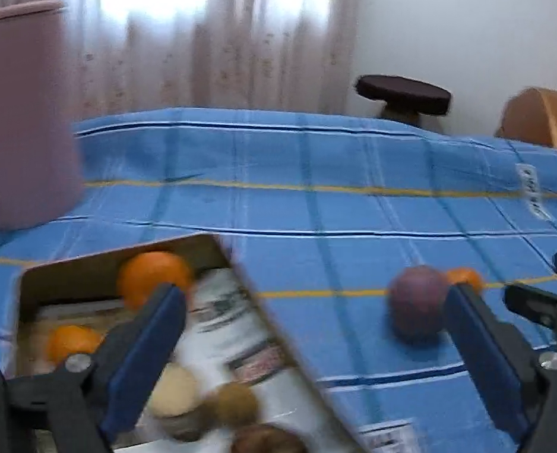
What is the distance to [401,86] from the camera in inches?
78.91

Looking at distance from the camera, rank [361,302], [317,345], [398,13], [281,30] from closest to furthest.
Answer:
[317,345], [361,302], [281,30], [398,13]

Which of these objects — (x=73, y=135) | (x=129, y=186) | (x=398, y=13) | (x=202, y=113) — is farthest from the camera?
(x=398, y=13)

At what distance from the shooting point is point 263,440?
0.487 feet

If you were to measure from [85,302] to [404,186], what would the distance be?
0.352 metres

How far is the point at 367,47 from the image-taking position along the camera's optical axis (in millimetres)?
2331

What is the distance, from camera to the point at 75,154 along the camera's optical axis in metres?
0.348

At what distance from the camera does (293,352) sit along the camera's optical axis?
180 millimetres

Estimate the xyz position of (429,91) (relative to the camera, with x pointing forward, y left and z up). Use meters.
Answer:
(1.943, -0.906, 0.802)

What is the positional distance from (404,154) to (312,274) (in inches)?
8.55

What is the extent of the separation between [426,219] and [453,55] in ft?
7.549

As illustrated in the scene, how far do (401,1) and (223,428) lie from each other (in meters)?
2.661

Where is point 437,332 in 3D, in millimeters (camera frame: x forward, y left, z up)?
(215, -102, -72)

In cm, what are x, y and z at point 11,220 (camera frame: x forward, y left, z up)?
(29.5, 27.1, -0.2)

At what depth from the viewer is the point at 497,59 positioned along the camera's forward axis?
192.6 centimetres

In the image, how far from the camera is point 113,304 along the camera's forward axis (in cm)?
23.9

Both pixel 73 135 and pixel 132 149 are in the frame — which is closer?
pixel 73 135

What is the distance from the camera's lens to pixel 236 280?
0.250 meters

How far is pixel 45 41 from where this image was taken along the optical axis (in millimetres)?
254

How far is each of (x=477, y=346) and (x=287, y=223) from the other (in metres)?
0.270

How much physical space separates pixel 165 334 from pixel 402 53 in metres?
2.627

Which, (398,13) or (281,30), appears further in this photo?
(398,13)
